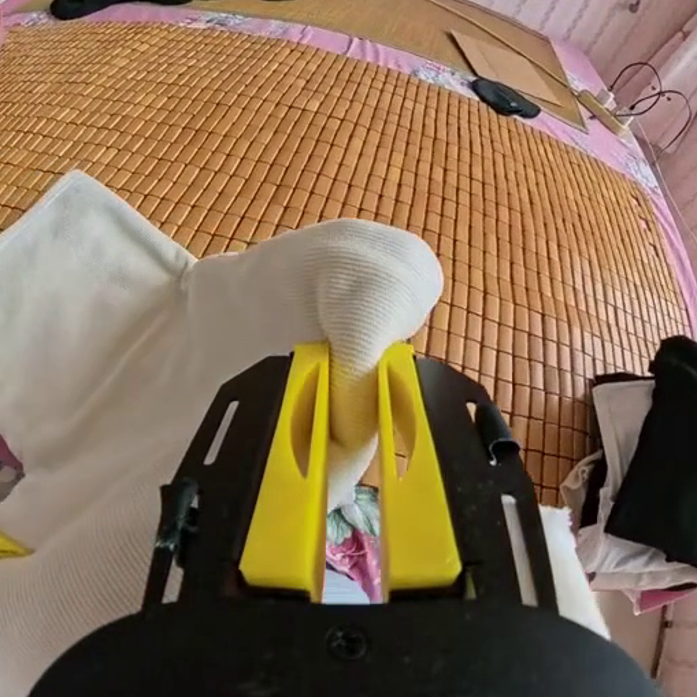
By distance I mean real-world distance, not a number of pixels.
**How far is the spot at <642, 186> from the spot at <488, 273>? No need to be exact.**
32 inches

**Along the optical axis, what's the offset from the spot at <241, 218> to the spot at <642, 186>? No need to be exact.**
14 inches

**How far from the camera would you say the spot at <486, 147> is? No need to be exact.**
29 inches

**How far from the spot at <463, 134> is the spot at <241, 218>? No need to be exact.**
21 inches

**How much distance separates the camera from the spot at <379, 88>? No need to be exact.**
29 inches

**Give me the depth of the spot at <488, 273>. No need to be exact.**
23 inches

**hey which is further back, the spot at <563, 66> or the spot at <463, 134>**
The spot at <563, 66>

